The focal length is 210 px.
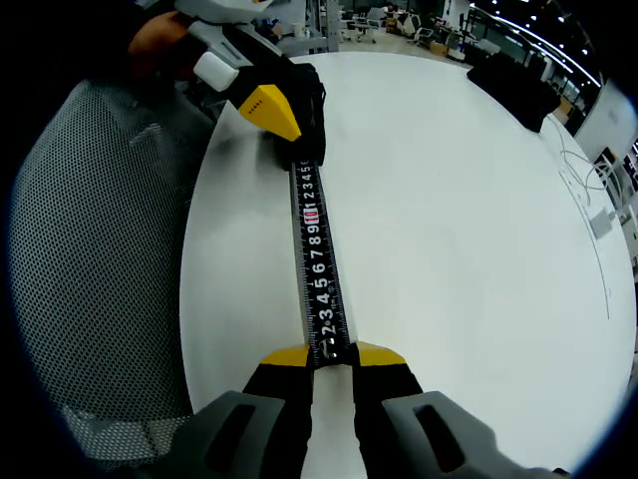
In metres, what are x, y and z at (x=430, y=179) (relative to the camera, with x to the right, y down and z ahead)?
(0.097, -0.062, 0.175)

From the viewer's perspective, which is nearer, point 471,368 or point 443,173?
point 471,368

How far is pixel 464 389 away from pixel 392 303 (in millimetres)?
91

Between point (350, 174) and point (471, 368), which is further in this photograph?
point (350, 174)

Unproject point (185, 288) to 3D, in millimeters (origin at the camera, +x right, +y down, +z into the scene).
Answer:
(-116, 36, 145)

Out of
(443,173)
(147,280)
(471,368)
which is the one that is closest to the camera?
(471,368)

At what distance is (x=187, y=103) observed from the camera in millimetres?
195

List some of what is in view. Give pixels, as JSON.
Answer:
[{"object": "mesh chair", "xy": [101, 250]}]

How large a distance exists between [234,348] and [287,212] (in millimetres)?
112

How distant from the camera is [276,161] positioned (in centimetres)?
19.2

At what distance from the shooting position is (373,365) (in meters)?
0.08

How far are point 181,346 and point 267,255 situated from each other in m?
0.10

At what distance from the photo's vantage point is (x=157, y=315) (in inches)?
5.25

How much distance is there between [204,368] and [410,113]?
34.7 cm

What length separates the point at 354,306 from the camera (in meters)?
0.14

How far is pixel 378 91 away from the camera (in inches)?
9.82

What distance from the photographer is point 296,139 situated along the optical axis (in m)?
0.15

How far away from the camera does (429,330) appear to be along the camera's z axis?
12.5 cm
